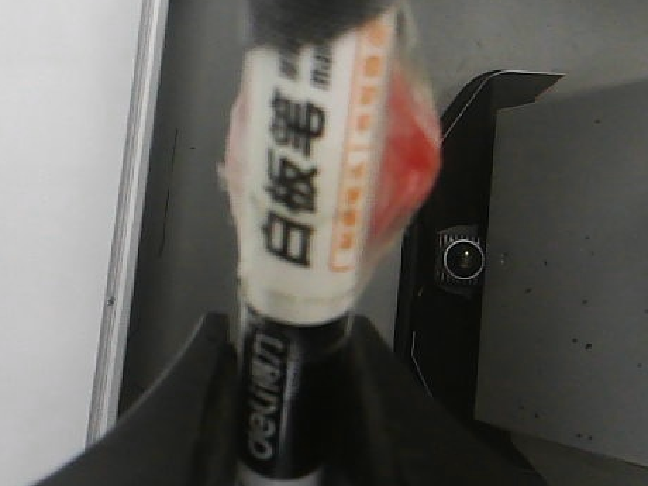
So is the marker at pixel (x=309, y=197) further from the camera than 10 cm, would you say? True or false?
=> False
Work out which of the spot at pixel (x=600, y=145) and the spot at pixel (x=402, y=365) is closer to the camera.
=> The spot at pixel (x=402, y=365)
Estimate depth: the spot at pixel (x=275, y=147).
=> About 8.2 cm
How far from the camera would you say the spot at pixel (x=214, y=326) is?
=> About 11.6 cm
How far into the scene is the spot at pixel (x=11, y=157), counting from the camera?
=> About 33.4 cm
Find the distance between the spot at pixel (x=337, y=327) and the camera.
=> About 9.8 cm
